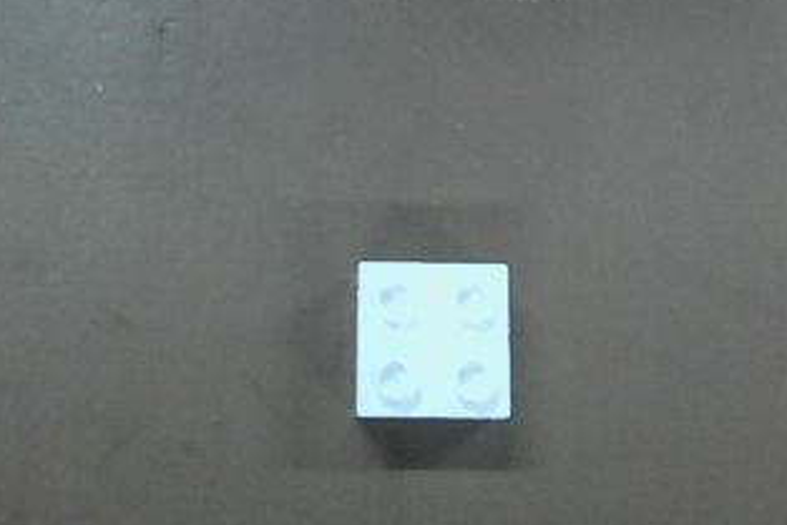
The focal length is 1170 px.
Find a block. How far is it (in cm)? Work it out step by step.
Position in the image: (433, 320)
Opposite edges: (434, 265), (434, 418)
Span in the image = 418 - 265 = 153 px
Real span ≈ 3.1 cm
Depth = focal length · real span / span in the image = 1170 · 3.1 / 153 = 23.7 cm
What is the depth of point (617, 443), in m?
0.259
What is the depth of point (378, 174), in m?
0.271
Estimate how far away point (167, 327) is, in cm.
26.0
